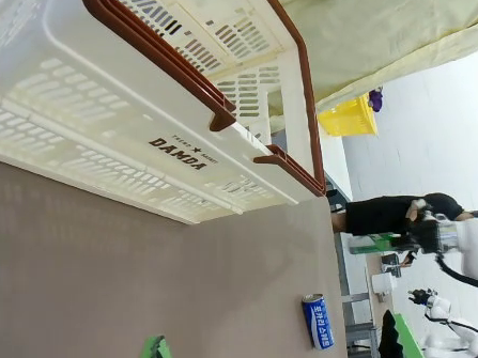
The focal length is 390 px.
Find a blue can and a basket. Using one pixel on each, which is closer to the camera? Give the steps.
Blue can: at (312, 302), depth: about 89.9 cm
Basket: at (120, 83), depth: about 22.0 cm
Comparison: 22.0 < 89.9
Closer: basket
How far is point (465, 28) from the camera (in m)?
0.701
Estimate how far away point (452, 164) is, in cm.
435.5
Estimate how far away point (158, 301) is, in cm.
46.0
